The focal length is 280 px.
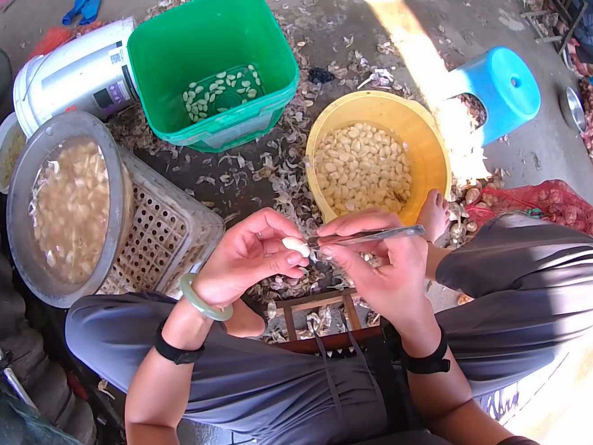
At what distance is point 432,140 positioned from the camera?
63.6 centimetres

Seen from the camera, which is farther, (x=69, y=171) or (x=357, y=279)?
(x=69, y=171)

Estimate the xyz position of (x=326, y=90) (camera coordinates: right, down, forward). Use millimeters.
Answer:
(100, -421, 802)

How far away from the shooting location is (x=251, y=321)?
66.6 cm

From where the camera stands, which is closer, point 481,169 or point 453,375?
point 453,375

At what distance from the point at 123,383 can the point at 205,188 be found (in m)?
0.583

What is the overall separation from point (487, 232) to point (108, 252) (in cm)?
64.9

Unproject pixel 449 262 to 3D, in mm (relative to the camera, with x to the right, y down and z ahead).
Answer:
(275, 66, 434)

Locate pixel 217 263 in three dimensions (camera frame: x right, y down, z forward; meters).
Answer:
(-0.080, 0.041, 0.268)

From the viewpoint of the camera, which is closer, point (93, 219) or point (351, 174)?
point (93, 219)

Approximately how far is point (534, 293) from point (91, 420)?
113.0 cm

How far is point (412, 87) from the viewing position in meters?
0.823

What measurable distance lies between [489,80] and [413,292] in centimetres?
76.0

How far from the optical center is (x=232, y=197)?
77.2 cm

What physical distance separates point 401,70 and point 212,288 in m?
0.949

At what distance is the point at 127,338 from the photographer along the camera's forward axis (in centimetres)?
30.2

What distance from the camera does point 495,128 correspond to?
689mm

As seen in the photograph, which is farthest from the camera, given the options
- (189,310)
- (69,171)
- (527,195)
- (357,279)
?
(527,195)

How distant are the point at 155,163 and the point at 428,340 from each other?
2.736ft

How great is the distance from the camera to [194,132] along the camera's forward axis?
0.444 m

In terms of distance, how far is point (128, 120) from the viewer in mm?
740

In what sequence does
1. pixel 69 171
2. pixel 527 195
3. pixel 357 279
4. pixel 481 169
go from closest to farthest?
pixel 357 279 < pixel 69 171 < pixel 527 195 < pixel 481 169

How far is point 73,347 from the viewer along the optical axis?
280 millimetres
